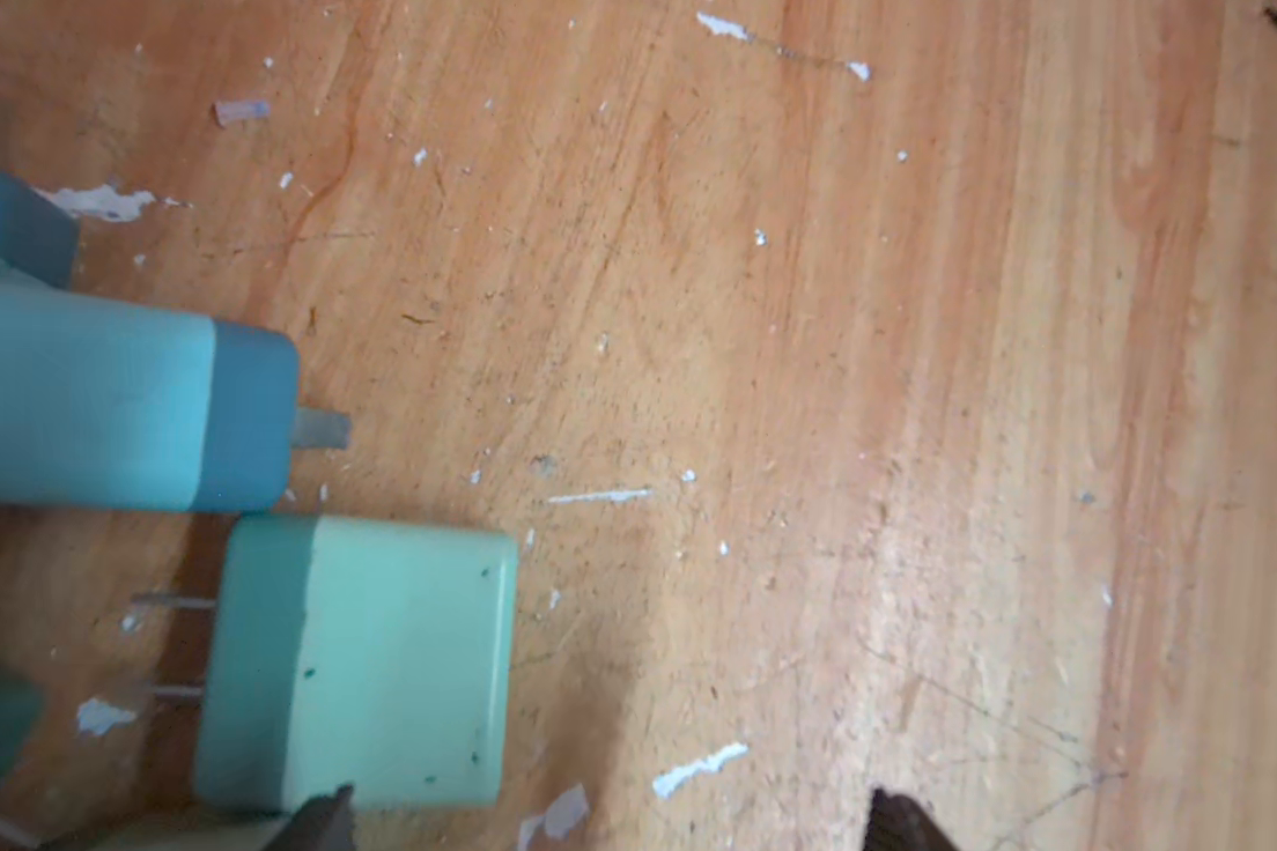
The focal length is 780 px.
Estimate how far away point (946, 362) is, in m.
0.170
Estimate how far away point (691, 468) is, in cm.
15.8
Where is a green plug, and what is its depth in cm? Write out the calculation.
Position in the image: (360, 664)
Opposite edges: (209, 658), (508, 680)
Size in the image = √((508 − 209)² + (680 − 658)²) = 300 px
Real size ≈ 4.5 cm
Distance = focal length × real size ÷ size in the image = 780 × 4.5 ÷ 300 = 11.7 cm
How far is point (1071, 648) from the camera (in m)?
0.161
